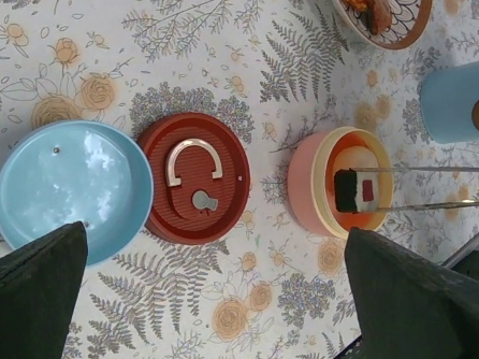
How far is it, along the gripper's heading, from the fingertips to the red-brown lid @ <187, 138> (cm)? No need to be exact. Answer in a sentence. Along where the gripper points, the separation between its tips and the red-brown lid @ <187, 138> is 20 centimeters.
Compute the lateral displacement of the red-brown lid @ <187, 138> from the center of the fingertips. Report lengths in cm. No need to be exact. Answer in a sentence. To line the gripper up with the red-brown lid @ <187, 138>, it needs to move 3 centimeters to the left.
